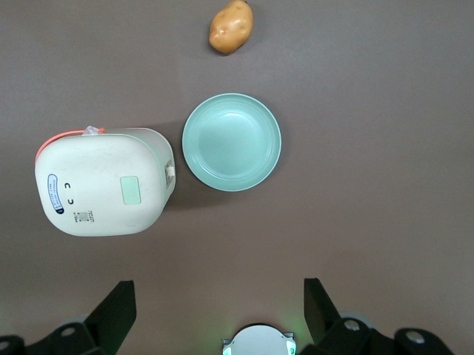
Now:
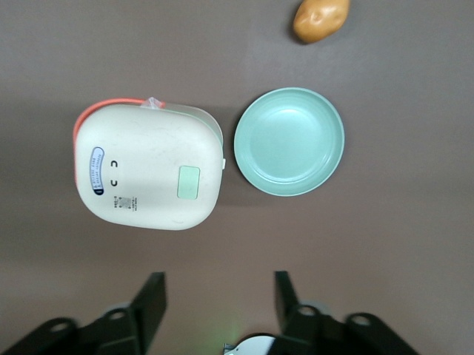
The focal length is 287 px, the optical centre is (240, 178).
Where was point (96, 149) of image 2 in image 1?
[50, 175]
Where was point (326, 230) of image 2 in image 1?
[289, 215]
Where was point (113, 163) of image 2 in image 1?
[66, 185]
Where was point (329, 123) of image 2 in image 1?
[264, 118]
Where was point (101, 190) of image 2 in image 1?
[62, 209]
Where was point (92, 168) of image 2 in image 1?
[50, 192]
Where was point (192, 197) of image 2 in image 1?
[137, 202]
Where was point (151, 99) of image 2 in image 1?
[89, 127]
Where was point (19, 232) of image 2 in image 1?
[20, 264]
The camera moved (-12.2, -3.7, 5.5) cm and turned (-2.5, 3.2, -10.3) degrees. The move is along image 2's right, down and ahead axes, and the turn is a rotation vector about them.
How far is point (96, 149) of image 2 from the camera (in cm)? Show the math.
In image 1: (50, 175)
Lens distortion: small
Corrected for the turn = (50, 175) rotated by (2.5, -3.2, 10.3) degrees = (30, 125)
Shift in x = 30 − 96 = -66 px
Pixels from centre = 30 − 240 = -210 px
Depth = (focal length × move right − pixels from centre × move ahead) / shift = (287 × (-12.2) − (-210) × 5.5) / (-66) = (-3501.4 − (-1155)) / (-66) = -2346.4 / (-66) = 35.6 cm
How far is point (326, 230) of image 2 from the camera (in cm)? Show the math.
In image 1: (289, 215)
Lens distortion: small
Corrected for the turn = (289, 215) rotated by (2.5, -3.2, 10.3) degrees = (266, 209)
Shift in x = 266 − 326 = -60 px
Pixels from centre = 266 − 240 = 26 px
Depth = (focal length × move right − pixels from centre × move ahead) / shift = (287 × (-12.2) − 26 × 5.5) / (-60) = (-3501.4 − 143) / (-60) = -3644.4 / (-60) = 60.7 cm
